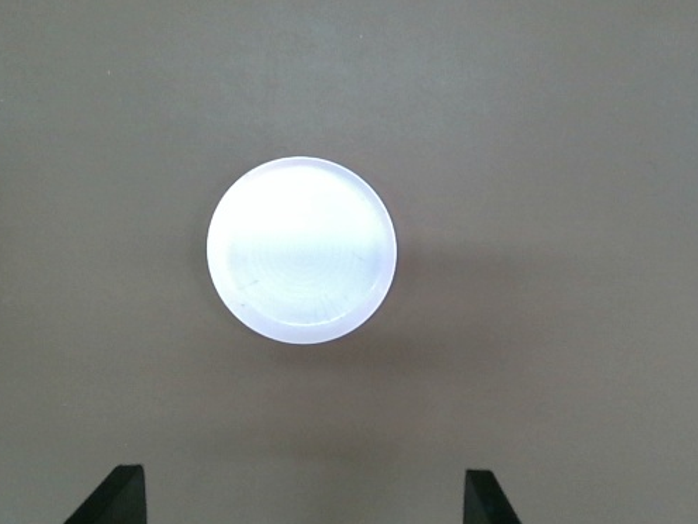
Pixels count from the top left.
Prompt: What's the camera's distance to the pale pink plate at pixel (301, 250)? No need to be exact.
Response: 547 mm

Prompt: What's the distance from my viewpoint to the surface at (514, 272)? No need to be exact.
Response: 554 mm

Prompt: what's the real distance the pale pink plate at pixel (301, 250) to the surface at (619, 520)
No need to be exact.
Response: 472 mm

